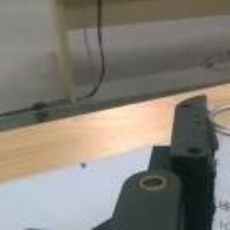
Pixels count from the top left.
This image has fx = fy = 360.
| pixel <2, 171> depth value | 36.2cm. |
| pixel <162, 207> depth value | 6.6cm. |
| pixel <124, 31> depth value | 236.0cm. |
| pixel <120, 124> depth value | 40.9cm. |
| pixel <77, 130> depth value | 40.8cm. |
| pixel <167, 108> depth value | 43.0cm. |
| camera depth of pixel <173, 11> | 154.8cm. |
| true distance pixel <2, 171> to pixel <124, 31> | 209.0cm. |
